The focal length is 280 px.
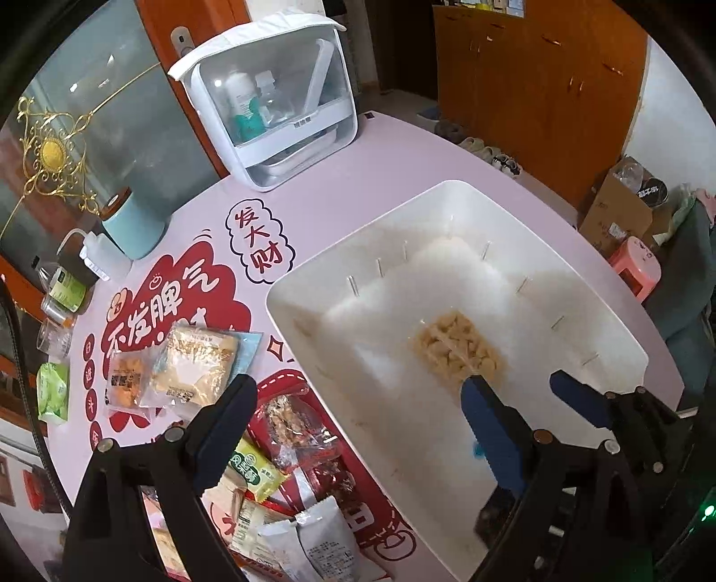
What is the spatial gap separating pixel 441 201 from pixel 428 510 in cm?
32.7

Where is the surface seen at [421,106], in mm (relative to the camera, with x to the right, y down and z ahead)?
(637, -1909, 2112)

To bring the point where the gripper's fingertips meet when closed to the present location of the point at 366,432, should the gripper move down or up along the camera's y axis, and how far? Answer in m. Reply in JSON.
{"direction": "down", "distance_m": 0.089}

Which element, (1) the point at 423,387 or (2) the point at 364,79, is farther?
(2) the point at 364,79

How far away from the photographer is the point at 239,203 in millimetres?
466

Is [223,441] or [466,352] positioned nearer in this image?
[223,441]

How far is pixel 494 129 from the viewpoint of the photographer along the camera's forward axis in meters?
1.446

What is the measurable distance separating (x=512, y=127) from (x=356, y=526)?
2.036 meters

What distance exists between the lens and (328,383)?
253 mm

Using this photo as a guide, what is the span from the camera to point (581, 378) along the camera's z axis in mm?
224

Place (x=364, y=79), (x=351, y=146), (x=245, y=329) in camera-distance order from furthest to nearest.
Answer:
1. (x=364, y=79)
2. (x=351, y=146)
3. (x=245, y=329)

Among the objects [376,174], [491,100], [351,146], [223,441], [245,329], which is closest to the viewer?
[223,441]

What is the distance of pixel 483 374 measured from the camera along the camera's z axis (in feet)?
0.753

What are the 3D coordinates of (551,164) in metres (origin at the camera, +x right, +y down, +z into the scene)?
(1.230, -0.874, 1.247)

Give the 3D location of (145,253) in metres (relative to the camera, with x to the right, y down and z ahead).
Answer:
(-0.444, -0.107, 0.450)

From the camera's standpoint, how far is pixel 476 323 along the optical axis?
0.284 m

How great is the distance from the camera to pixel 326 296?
293 mm

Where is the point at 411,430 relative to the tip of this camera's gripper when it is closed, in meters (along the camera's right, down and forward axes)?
(0.053, 0.088, 0.112)

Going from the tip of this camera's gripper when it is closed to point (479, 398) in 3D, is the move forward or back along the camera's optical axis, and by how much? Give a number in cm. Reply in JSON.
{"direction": "back", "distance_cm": 3.4}

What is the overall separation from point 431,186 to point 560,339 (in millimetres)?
300

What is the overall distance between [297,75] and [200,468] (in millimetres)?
508

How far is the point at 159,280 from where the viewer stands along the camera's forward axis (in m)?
0.408

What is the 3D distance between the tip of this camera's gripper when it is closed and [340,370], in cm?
15.7

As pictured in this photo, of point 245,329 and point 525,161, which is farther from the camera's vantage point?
point 525,161

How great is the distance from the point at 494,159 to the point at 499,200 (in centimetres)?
152.5

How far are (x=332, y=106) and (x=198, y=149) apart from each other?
0.331m

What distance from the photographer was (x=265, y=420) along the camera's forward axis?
248 millimetres
